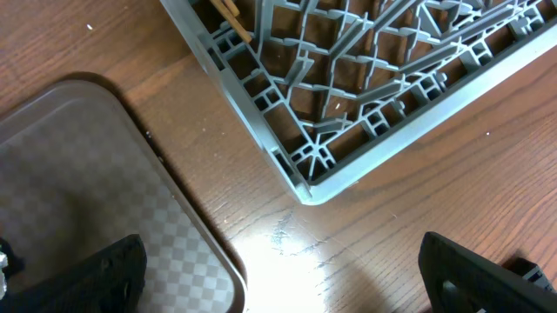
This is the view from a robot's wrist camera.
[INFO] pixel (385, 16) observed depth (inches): 11.1
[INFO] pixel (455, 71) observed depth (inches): 12.1
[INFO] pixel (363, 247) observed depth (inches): 12.2
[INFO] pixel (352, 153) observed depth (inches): 11.5
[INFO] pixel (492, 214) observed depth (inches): 12.5
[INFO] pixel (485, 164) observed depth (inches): 12.4
